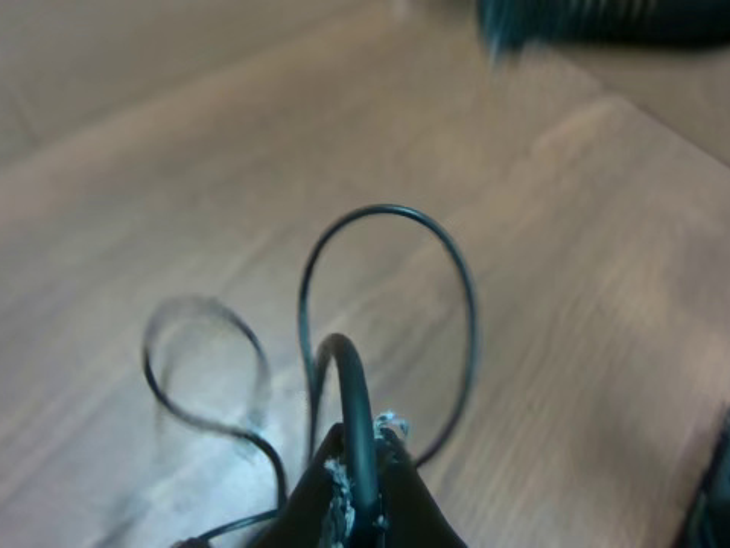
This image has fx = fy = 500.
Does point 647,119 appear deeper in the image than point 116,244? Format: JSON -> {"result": true}
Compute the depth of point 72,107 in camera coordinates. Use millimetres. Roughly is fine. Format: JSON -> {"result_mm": 552}
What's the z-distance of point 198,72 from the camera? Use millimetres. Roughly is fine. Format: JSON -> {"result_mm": 653}
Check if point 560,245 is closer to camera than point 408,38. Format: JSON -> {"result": true}
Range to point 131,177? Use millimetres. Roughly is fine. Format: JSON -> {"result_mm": 548}
